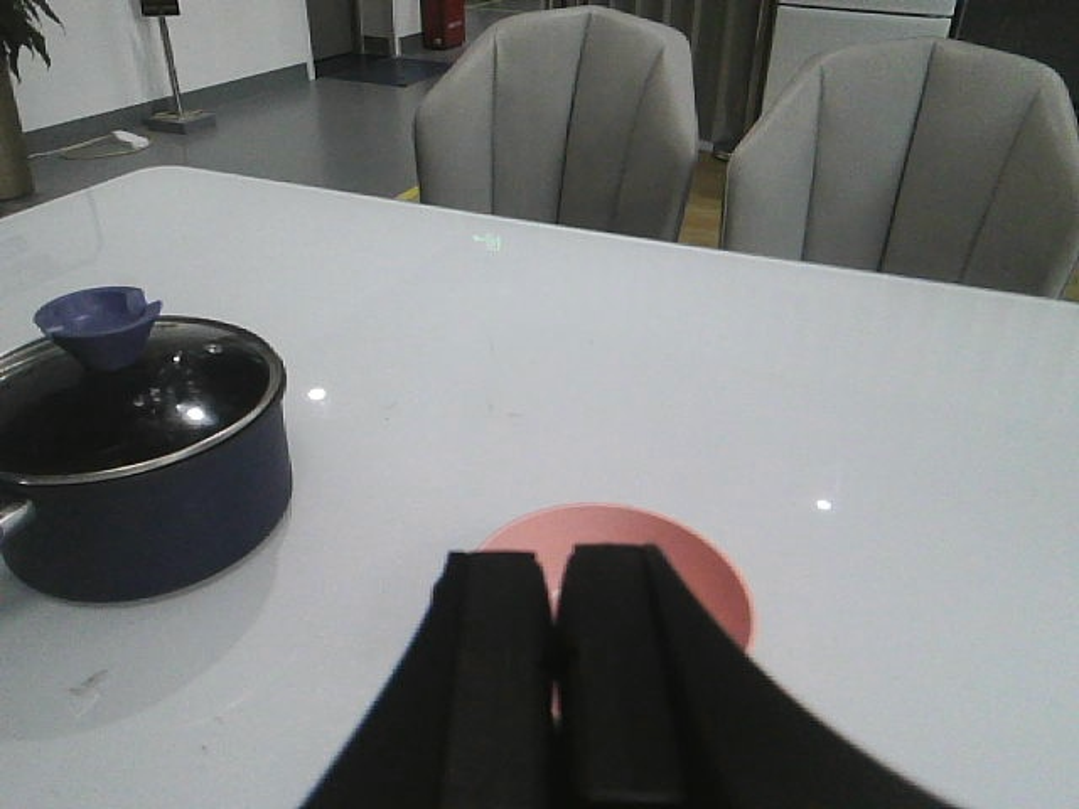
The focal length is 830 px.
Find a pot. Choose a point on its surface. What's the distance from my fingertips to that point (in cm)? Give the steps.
Where the fingertips would meet: pixel (556, 612), depth ≈ 11.7 cm
Pot: pixel (154, 508), depth ≈ 40.3 cm
Ahead = object depth − fingertip depth = 40.3 − 11.7 = 28.6 cm
Right of the fingertips ≈ -18.6 cm
Down from the fingertips ≈ 2.7 cm
Total distance = √(ahead² + right² + down²) = √(28.6² + (-18.6)² + 2.7²) = 34.2 cm
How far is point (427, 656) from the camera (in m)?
0.088
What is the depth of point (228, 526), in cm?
44.3
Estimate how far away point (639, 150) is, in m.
1.282
